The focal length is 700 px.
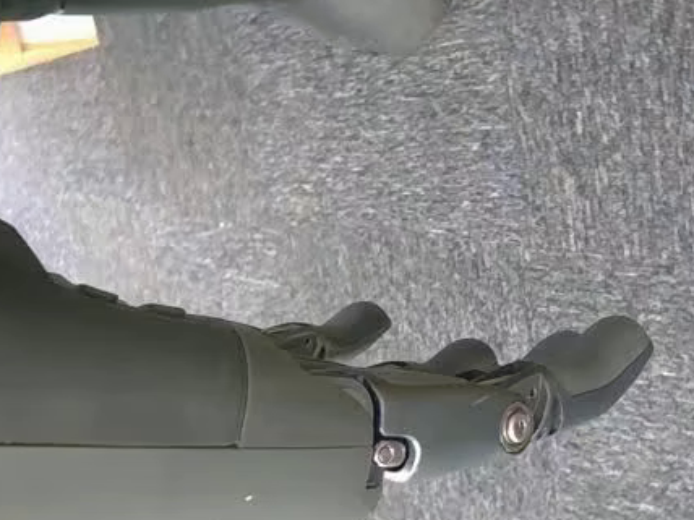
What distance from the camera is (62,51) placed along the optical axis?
1370 millimetres

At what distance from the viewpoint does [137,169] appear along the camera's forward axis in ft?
4.25

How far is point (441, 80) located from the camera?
2.278 feet

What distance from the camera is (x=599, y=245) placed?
0.61 metres

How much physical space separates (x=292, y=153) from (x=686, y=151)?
1.744ft

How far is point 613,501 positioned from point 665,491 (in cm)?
6.7

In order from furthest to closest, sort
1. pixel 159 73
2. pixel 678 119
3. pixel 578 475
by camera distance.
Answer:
pixel 159 73, pixel 578 475, pixel 678 119

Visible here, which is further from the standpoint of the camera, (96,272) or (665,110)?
(96,272)

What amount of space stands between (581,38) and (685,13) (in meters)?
0.09

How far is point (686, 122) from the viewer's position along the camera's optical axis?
514 mm

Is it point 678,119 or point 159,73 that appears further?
point 159,73

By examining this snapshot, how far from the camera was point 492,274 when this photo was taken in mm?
728

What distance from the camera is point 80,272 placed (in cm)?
170.0

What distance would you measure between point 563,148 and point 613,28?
0.12 meters

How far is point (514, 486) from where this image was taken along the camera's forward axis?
0.81 meters

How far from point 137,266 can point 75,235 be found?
294 mm

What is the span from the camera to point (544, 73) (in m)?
0.60

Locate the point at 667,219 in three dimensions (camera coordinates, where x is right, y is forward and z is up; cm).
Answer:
(26.9, 55.3, 3.4)

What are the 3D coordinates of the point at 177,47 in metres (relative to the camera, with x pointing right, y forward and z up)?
(-0.245, 1.066, 0.315)

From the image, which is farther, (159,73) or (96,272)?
(96,272)

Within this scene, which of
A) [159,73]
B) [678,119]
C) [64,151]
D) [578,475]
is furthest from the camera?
[64,151]

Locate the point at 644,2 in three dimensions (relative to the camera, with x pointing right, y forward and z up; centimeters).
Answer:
(23.3, 51.0, 20.2)

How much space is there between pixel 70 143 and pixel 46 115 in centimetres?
11.0
